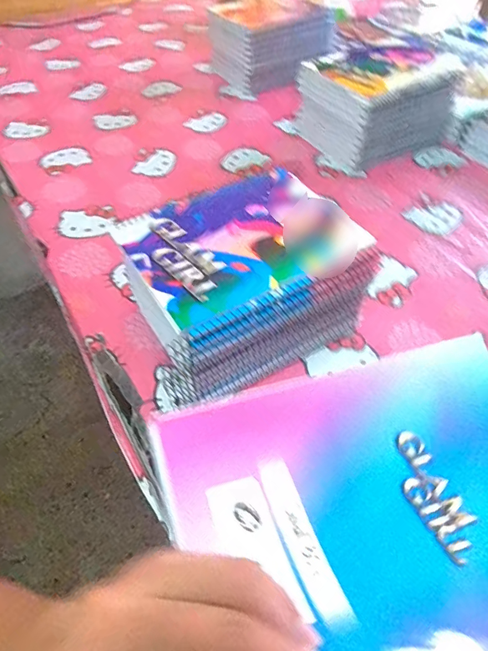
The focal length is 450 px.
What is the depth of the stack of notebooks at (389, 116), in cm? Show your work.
Edges: (297, 76), (461, 75)
Real size ≈ 26.4 cm
Size in pixels = √((461 - 297)² + (76 - 75)²) = 164 px
Depth = focal length · real size / size in pixels = 450 · 26.4 / 164 = 72.4 cm
